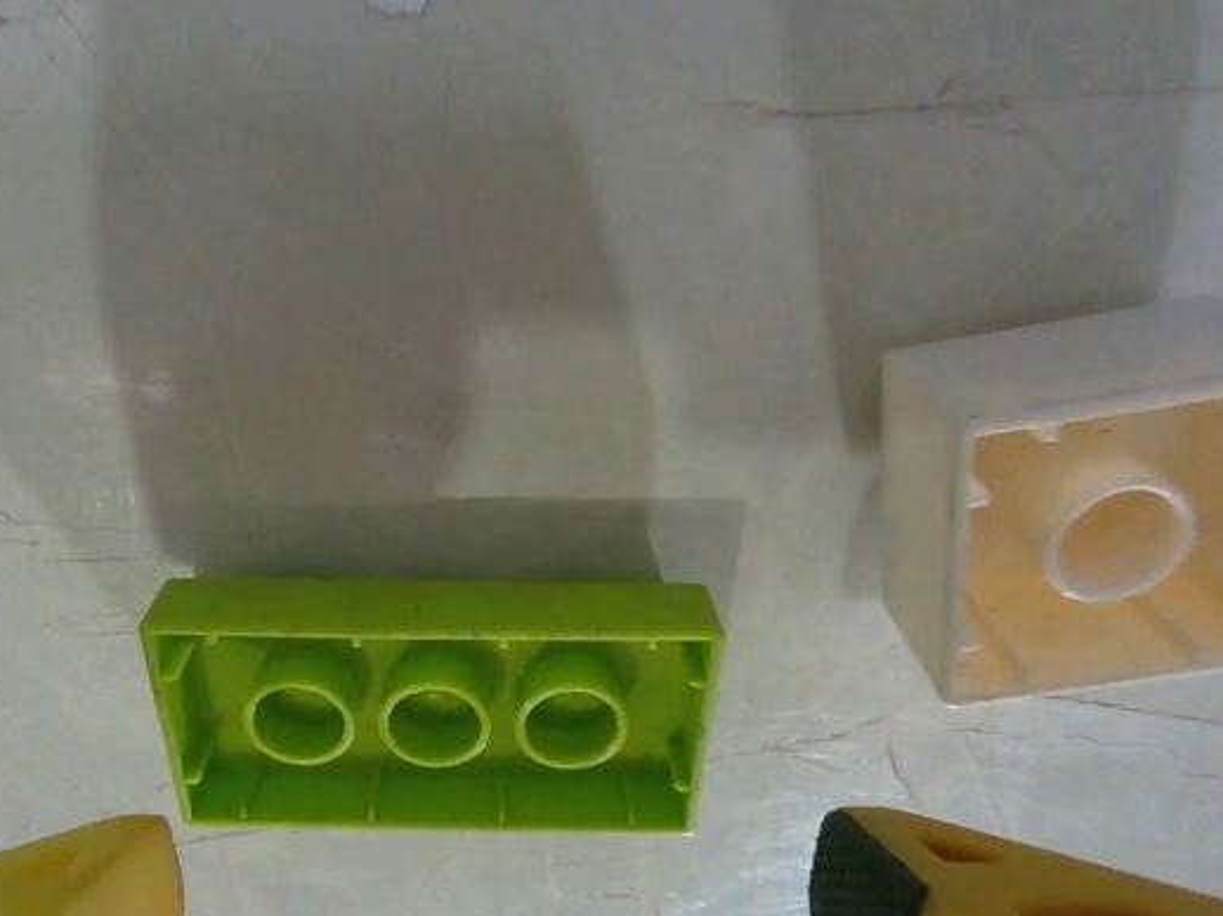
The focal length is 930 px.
<question>Taking the upturned green brick at x=437, y=704 as the fixed target, in which direction, right or left, must the upturned tan brick at x=1084, y=511 travel within the frame?
A: right
B: left</question>
<answer>B</answer>
<question>Picture-wise, is the upturned green brick at x=437, y=704 up or down from the upturned tan brick at x=1084, y=511?
A: up
B: down</question>
<answer>B</answer>
